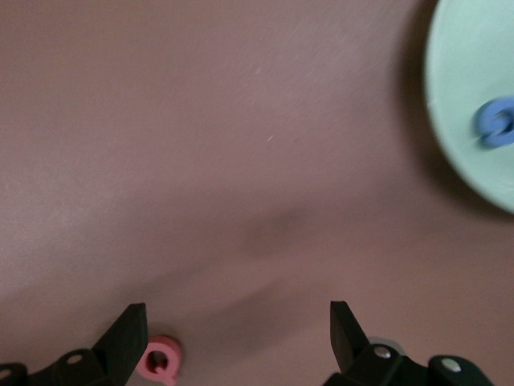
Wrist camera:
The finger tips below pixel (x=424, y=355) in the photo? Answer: no
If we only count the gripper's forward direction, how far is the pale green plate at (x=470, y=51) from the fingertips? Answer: about 2.1 inches
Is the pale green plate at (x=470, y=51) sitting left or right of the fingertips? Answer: right
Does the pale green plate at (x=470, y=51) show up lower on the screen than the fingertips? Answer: no
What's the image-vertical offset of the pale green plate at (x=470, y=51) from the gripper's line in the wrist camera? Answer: up: 5.8 inches
